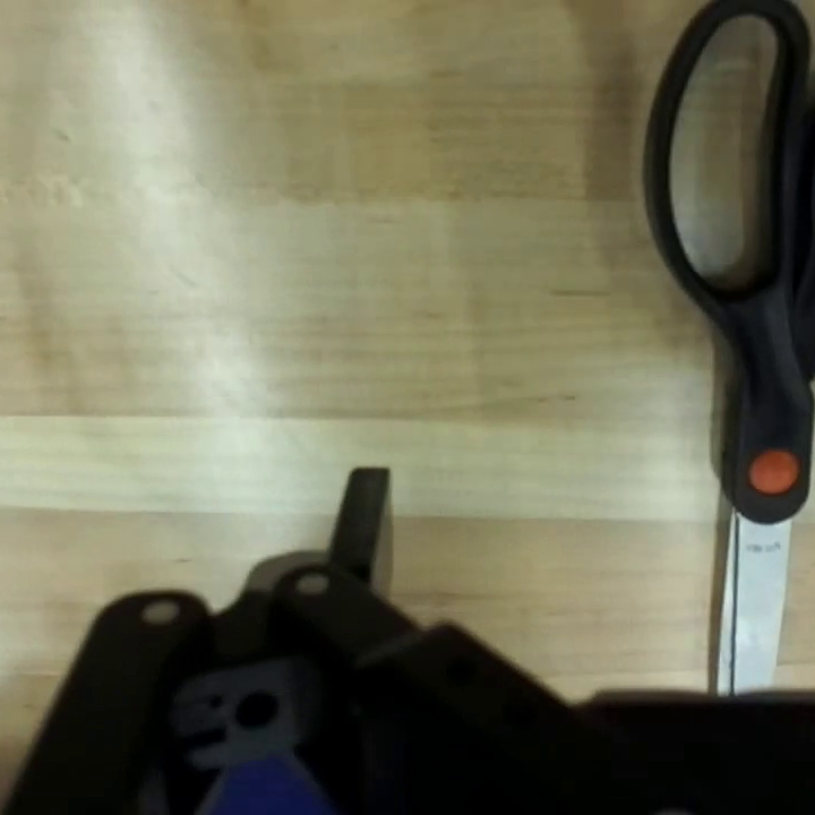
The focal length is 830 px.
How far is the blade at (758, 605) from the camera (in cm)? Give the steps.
Real size ≈ 1.5 cm
Opposite edges: (723, 602), (782, 608)
Apparent size = √((782 − 723)² + (608 − 602)²) = 59 px
Distance from the camera = focal length × real size / apparent size = 830 × 1.5 / 59 = 21.1 cm
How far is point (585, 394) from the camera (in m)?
0.202
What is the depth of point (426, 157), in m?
0.186
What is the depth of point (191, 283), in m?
0.199
